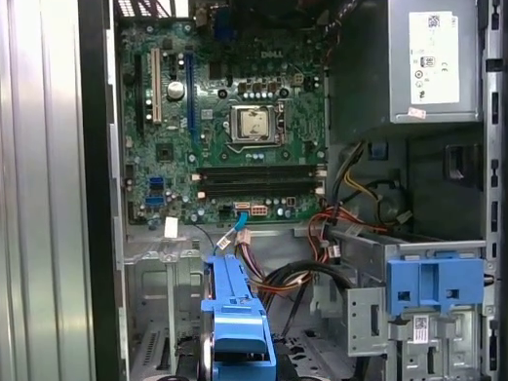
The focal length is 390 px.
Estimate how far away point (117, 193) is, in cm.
31.6
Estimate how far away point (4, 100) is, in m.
0.473
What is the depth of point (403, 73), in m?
0.328
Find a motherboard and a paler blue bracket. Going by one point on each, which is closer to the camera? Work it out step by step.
Motherboard: pixel (223, 119), depth ≈ 46.3 cm
Paler blue bracket: pixel (245, 361), depth ≈ 12.8 cm
Compare the depths: 12.8 < 46.3
Answer: paler blue bracket
